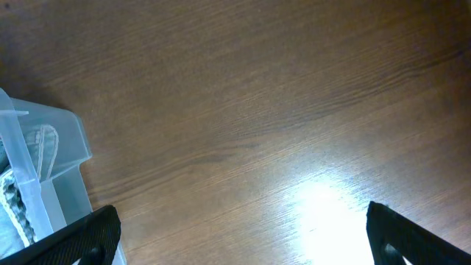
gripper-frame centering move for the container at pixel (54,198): Left: 0.158 m, down: 0.069 m.
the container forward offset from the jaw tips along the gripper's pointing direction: 0.093 m.
